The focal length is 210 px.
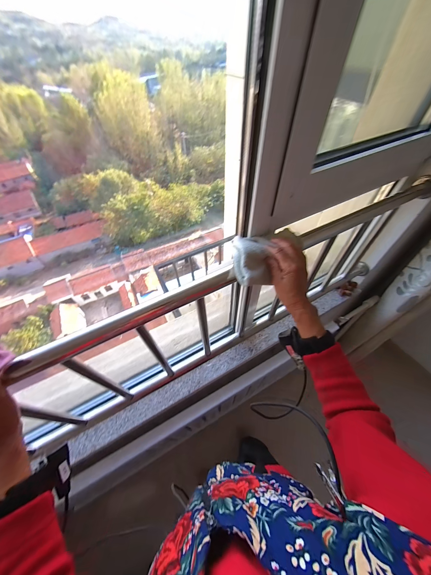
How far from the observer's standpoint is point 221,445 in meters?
1.450

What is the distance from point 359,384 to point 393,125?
0.775 m

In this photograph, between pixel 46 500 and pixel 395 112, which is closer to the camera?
pixel 46 500

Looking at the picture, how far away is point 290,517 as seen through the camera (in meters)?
0.218

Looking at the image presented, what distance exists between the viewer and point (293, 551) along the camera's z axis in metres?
0.186

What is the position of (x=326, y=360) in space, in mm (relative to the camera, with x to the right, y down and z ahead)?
(204, 135, 386)

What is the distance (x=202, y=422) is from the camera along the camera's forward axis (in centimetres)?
111.1

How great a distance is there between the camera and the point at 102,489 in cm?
101.4

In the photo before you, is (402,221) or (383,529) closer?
(383,529)

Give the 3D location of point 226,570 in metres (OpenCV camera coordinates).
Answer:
(0.010, 0.262, 0.194)

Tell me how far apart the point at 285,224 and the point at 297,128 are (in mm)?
189

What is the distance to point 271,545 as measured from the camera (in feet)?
0.655

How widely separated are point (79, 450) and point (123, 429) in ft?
0.419

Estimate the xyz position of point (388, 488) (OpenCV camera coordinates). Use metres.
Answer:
(0.183, 0.213, 0.223)

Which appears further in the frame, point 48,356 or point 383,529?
point 48,356

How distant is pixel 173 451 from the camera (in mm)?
1646

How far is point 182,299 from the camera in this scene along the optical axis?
41.0 centimetres

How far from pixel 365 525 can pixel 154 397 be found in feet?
2.167

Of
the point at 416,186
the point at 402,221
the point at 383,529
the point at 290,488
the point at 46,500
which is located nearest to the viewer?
the point at 383,529

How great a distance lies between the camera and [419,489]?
213mm

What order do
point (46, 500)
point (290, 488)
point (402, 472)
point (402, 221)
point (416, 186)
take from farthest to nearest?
1. point (402, 221)
2. point (416, 186)
3. point (46, 500)
4. point (290, 488)
5. point (402, 472)

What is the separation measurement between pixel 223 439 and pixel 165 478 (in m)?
0.563

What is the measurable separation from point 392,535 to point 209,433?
5.474 feet
